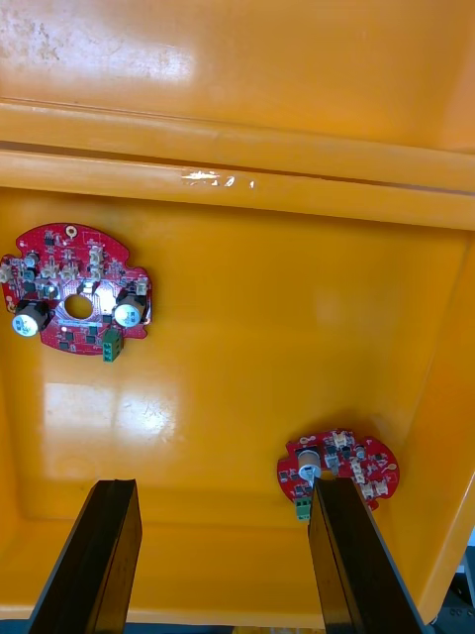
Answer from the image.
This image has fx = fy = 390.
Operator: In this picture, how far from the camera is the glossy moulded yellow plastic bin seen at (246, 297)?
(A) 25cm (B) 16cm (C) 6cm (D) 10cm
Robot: A
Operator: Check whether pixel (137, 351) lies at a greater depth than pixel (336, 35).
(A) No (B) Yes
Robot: B
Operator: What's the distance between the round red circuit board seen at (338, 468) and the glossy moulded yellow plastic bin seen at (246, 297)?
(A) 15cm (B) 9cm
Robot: A
